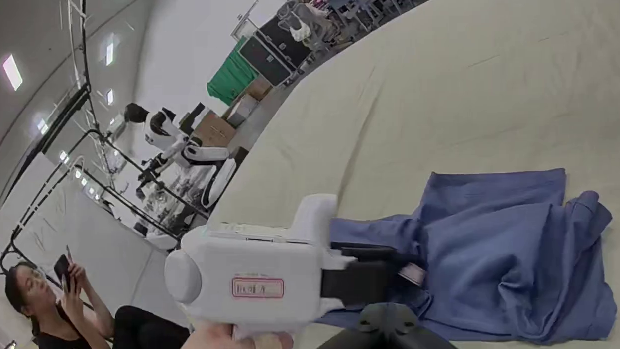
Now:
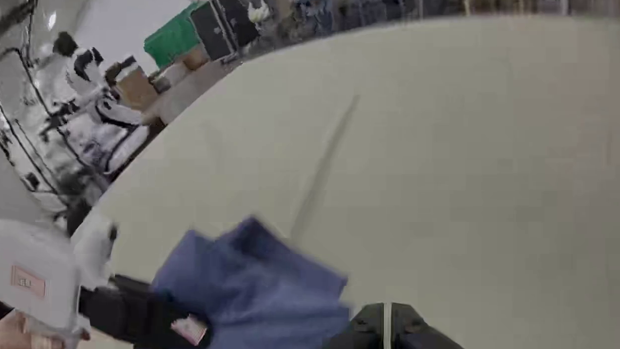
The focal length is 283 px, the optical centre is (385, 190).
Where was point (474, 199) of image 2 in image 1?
[456, 139]
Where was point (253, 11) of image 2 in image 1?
[296, 32]
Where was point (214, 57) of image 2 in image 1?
[276, 82]
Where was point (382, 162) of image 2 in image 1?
[396, 131]
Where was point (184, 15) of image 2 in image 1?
[235, 54]
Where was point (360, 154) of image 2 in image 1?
[382, 130]
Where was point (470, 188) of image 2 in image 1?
[454, 132]
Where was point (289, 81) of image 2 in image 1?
[334, 88]
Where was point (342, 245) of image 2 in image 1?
[368, 195]
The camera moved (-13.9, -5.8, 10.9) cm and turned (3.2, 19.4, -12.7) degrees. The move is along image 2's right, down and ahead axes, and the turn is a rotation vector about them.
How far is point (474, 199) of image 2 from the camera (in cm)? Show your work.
In image 1: (456, 139)
Lens distortion: small
With the camera's turn undone = (456, 139) rotated by (-3.2, -19.4, 12.7) degrees = (367, 162)
Parallax in x = 367 - 474 = -107 px
Pixels from centre = 367 - 385 = -18 px
Depth = (focal length × move right - pixels from centre × move ahead) / parallax = (283 × (-13.9) - (-18) × 10.9) / (-107) = (-3933.7 - (-196.2)) / (-107) = -3737.5 / (-107) = 34.9 cm
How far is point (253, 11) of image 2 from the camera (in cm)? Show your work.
In image 1: (296, 32)
Lens distortion: too large to triangulate
Estimated depth ≈ 284.8 cm
